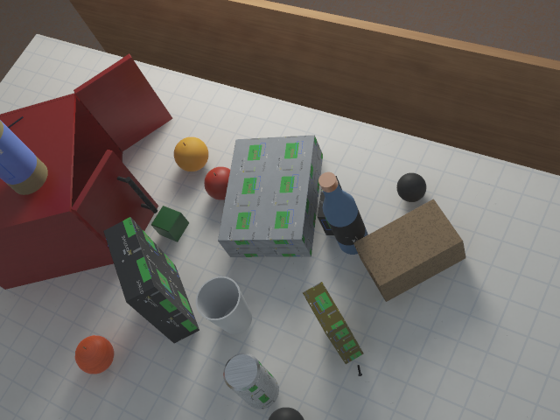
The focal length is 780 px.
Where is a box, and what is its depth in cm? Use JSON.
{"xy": [150, 281], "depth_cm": 133.2}
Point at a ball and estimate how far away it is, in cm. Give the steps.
Position in the image: (411, 187)
Endpoints: (401, 176), (421, 197)
Size in pixels = √((421 − 401)² + (197 − 176)²) = 29 px
Physical size ≈ 5.5 cm
Distance = focal length × physical size / size in pixels = 780 × 5.5 / 29 = 147.9 cm
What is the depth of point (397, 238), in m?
1.399
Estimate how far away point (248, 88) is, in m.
2.087
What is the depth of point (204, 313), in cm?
141.3
